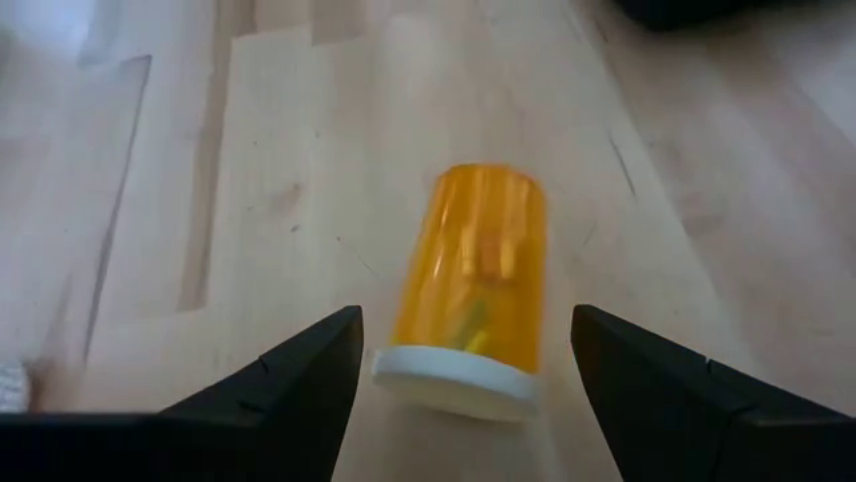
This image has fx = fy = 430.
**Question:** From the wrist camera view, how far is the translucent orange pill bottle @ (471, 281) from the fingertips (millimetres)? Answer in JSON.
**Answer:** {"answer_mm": 10}

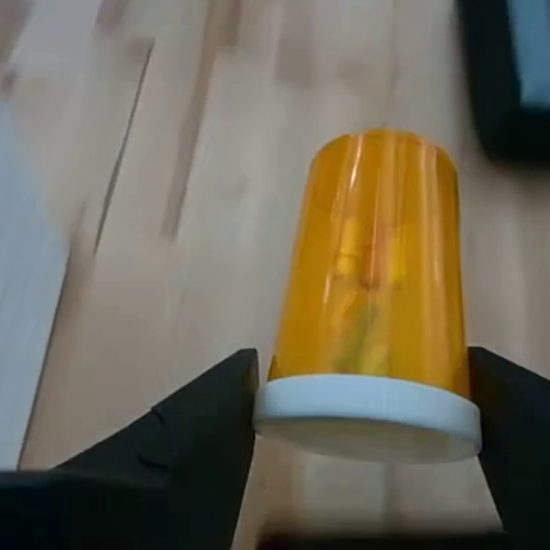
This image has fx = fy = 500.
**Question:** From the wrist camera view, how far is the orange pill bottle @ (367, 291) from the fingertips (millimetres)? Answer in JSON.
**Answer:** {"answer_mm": 28}

